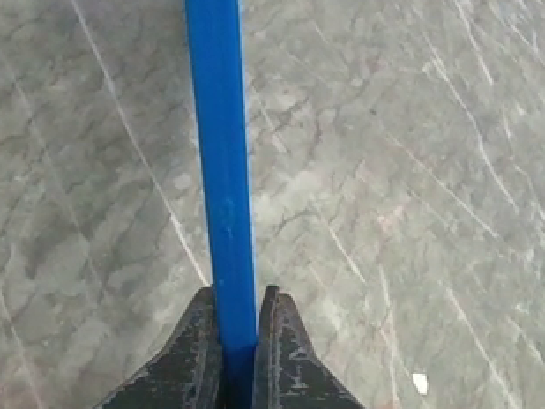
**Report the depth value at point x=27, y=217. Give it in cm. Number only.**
27.5

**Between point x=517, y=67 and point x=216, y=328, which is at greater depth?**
point x=517, y=67

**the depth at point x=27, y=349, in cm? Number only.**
24.9

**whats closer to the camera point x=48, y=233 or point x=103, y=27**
point x=48, y=233

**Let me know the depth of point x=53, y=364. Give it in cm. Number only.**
25.1

